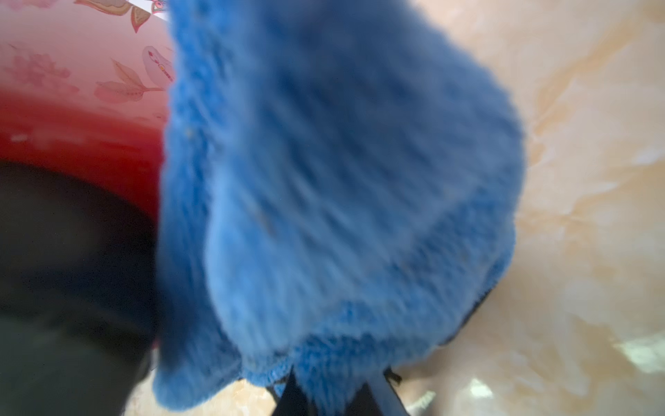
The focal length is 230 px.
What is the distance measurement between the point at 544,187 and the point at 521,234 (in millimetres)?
23

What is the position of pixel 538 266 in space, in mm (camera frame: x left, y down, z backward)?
(-98, 29, -106)

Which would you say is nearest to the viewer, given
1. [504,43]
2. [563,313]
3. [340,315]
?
[340,315]

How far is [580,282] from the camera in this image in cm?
9.7

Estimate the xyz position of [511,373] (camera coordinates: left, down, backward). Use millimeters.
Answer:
(-87, 76, -108)

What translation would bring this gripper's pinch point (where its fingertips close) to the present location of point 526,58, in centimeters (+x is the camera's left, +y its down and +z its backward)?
(-10.5, -11.9, -2.5)

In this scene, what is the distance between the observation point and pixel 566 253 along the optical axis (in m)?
0.10

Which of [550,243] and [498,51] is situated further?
[498,51]

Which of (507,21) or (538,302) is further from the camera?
(507,21)

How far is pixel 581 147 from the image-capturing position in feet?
0.34

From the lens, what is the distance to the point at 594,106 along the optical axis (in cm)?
10.1

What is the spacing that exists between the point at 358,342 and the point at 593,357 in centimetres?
10.6

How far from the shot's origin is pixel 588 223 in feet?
0.32

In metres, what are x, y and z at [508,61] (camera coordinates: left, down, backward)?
(-0.100, -0.070, -0.126)

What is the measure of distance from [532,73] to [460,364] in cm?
14.4

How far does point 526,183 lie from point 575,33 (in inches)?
2.70

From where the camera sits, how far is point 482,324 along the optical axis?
0.386ft

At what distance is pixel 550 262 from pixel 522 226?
0.02 meters

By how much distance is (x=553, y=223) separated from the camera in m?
0.10

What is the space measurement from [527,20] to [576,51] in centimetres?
3.0

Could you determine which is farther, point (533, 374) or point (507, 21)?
point (507, 21)

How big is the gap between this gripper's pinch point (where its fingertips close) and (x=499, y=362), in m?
0.09

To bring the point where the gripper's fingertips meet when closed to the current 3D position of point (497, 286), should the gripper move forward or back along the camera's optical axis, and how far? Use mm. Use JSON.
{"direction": "forward", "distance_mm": 21}

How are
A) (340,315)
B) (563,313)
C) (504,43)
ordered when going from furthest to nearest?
(504,43) > (563,313) > (340,315)

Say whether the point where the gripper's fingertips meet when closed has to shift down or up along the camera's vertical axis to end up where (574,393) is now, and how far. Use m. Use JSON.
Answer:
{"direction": "down", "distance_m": 0.023}

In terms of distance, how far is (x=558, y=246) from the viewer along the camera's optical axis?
103mm

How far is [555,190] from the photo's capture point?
10.5cm
